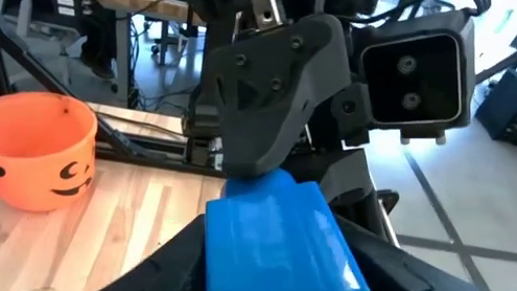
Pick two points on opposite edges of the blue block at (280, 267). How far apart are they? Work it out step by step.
Actual span ≈ 3.3 cm
Opposite edges: (207, 267), (357, 267)
Apparent span = 357 − 207 = 150 px
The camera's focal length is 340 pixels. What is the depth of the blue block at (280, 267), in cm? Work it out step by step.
Depth = focal length × actual span ÷ apparent span = 340 × 3.3 ÷ 150 = 7.5 cm
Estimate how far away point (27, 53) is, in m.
0.536
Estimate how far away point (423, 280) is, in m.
0.064
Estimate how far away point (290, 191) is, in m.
0.096
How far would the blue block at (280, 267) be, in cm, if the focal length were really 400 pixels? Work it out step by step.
Depth = focal length × actual span ÷ apparent span = 400 × 3.3 ÷ 150 = 8.8 cm
